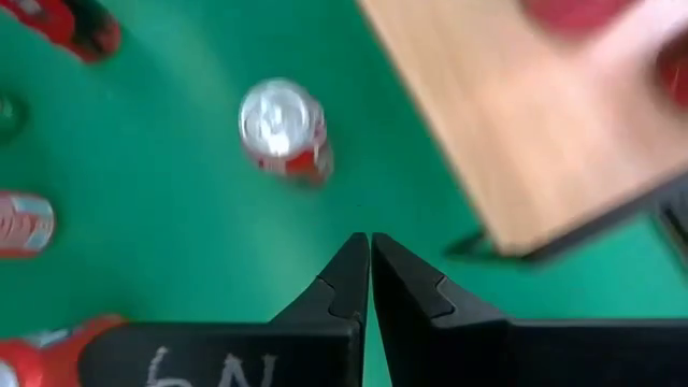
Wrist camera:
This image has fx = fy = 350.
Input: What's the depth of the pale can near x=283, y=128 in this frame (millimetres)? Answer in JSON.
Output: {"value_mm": 242}
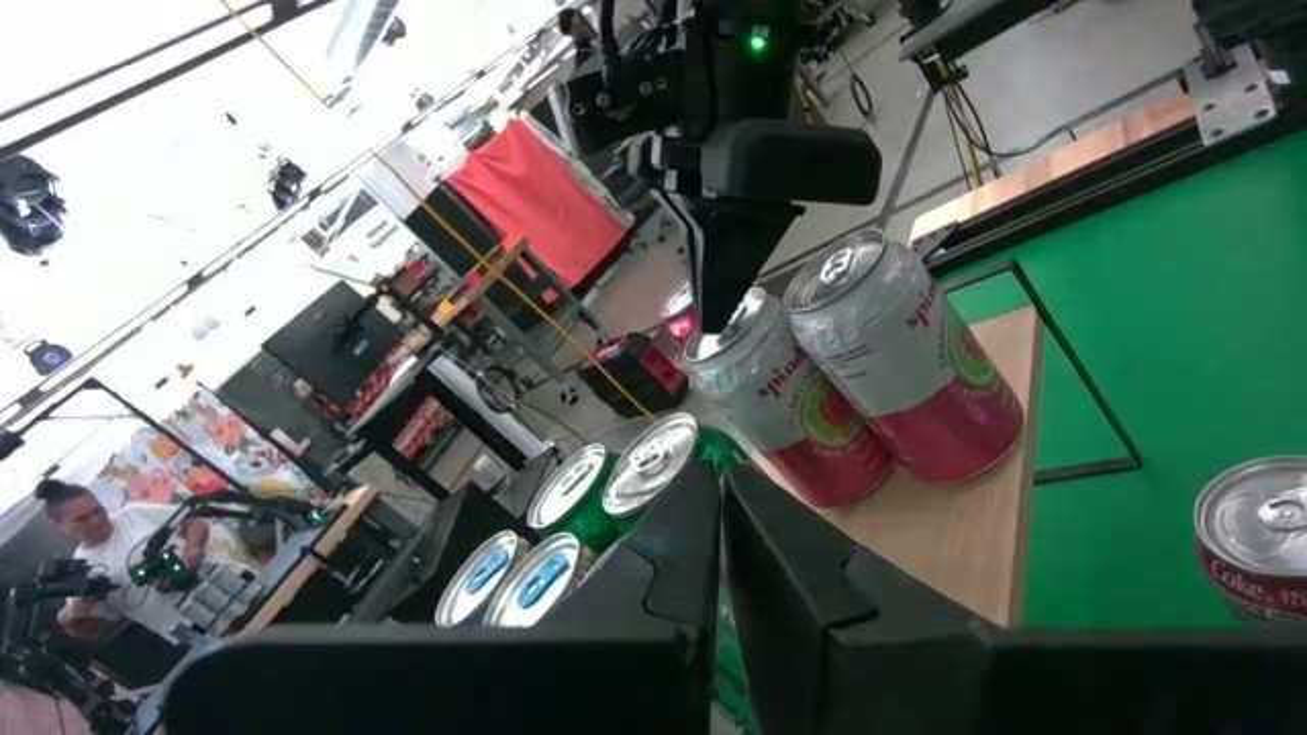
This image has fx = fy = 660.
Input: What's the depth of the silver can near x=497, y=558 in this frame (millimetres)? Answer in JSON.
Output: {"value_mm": 299}
